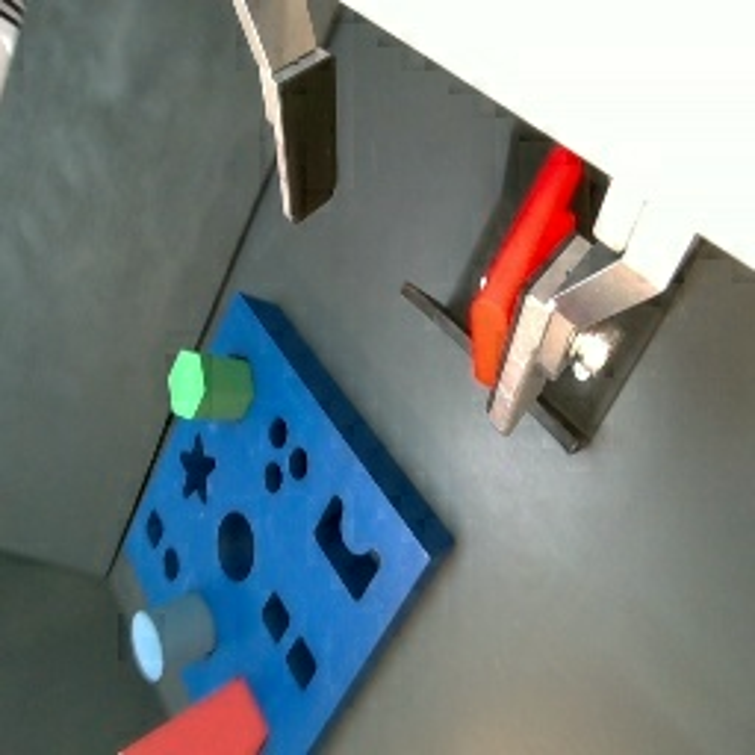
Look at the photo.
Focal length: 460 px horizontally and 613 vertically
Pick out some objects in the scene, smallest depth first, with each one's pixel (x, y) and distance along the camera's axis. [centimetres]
- green hexagonal block: [216, 387], 34.0 cm
- blue shape sorter board: [305, 544], 34.0 cm

